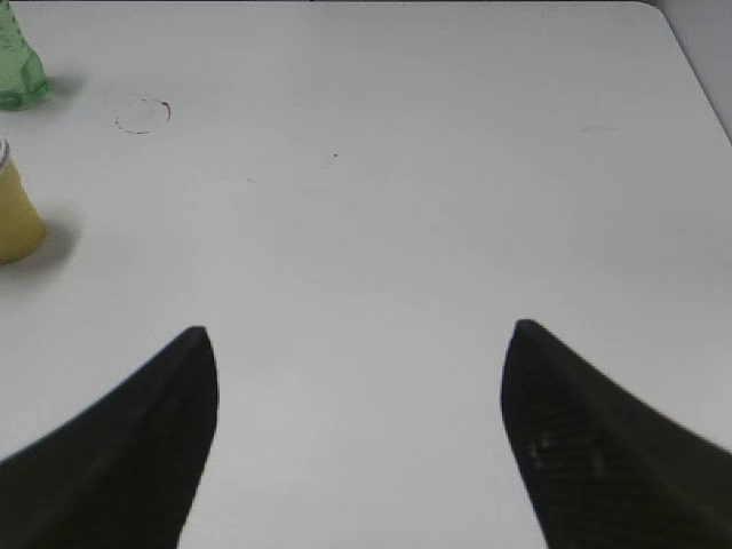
Question: How far do I need to slide sideways to line up with the small yellow paper cup at x=21, y=225?
(A) right: 24.4 cm (B) left: 24.4 cm
Answer: B

Question: How far ahead of the fingertips, along the approach axis, is the small yellow paper cup at x=21, y=225?
(A) 29.1 cm (B) 19.1 cm (C) 67.6 cm (D) 44.3 cm
Answer: A

